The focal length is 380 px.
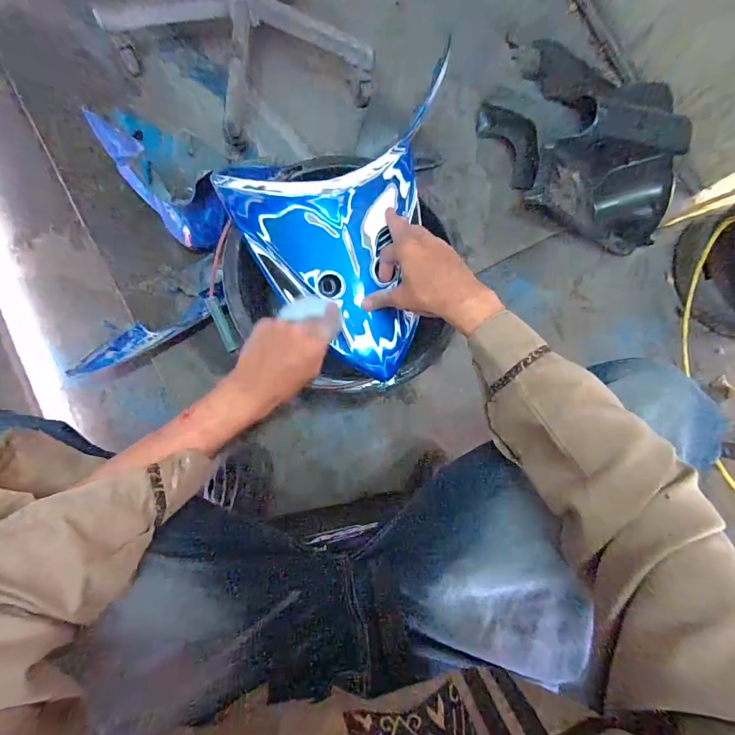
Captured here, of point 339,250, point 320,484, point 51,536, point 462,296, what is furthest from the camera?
point 320,484

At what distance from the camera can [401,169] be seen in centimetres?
51.7

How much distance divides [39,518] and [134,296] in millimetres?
544

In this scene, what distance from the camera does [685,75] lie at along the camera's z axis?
0.853m

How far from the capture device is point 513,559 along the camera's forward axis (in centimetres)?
37.6

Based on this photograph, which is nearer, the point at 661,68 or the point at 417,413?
the point at 417,413

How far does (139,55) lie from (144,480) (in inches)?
35.99

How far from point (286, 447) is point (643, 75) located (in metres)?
1.203

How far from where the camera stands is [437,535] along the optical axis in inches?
16.21

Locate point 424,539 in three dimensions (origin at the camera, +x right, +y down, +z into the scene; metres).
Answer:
(0.062, 0.188, 0.415)

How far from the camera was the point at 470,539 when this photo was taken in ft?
1.309

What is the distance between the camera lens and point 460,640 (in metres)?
0.362

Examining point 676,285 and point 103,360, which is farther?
point 676,285

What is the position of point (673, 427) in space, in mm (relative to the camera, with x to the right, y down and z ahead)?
(281, 55, 348)

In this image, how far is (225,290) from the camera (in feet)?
1.620

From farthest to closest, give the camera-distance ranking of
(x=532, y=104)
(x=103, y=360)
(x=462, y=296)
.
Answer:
(x=532, y=104), (x=103, y=360), (x=462, y=296)

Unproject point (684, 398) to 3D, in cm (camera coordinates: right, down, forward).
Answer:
(29.8, 2.9, 35.6)

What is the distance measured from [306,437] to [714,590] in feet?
2.004

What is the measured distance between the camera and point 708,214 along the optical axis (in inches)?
31.60

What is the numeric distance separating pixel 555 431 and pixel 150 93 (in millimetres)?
1022

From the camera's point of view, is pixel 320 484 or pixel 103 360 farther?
pixel 320 484

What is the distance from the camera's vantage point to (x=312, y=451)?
2.453 feet

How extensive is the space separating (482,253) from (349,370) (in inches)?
20.03
